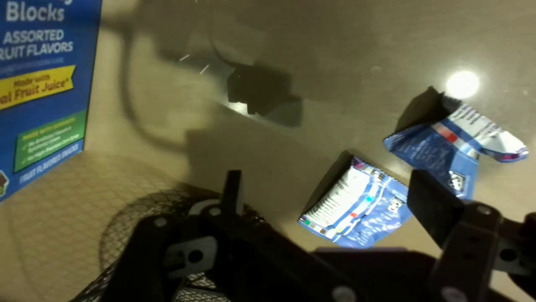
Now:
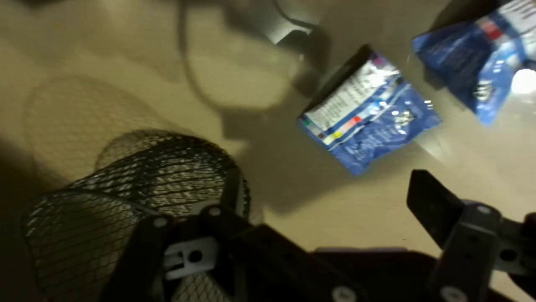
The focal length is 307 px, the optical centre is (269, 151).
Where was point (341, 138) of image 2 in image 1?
[342, 231]
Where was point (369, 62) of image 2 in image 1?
[352, 167]
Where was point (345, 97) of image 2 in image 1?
[338, 199]
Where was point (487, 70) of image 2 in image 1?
[454, 166]
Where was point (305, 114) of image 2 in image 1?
[304, 216]
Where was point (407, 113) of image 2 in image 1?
[395, 201]
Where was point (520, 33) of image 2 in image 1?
[472, 136]
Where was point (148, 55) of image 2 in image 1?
[148, 194]
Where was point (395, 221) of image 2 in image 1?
hidden
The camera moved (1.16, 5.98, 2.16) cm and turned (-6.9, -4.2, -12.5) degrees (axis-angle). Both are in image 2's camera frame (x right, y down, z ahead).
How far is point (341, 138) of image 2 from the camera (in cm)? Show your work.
Same point in image 1: (342, 231)
Lens distortion: small
With the camera's turn undone = (342, 231) rotated by (6.9, 4.2, 12.5) degrees = (349, 210)
Parallax in y = 210 - 138 = 72 px
Pixels from centre = 210 - 151 = 59 px
Depth = (focal length * move down - pixels from centre * move ahead) / parallax = (307 * 5.98 - 59 * 2.16) / 72 = (1835.86 - 127.44) / 72 = 1708.42 / 72 = 23.7 cm
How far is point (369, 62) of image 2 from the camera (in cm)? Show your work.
Same point in image 1: (352, 167)
Lens distortion: small
With the camera's turn undone = (352, 167) rotated by (6.9, 4.2, 12.5) degrees = (375, 151)
Parallax in y = 151 - 62 = 89 px
Pixels from centre = 151 - 151 = 0 px
Depth = (focal length * move down - pixels from centre * move ahead) / parallax = (307 * 5.98 - 0 * 2.16) / 89 = (1835.86 - 0) / 89 = 1835.86 / 89 = 20.6 cm
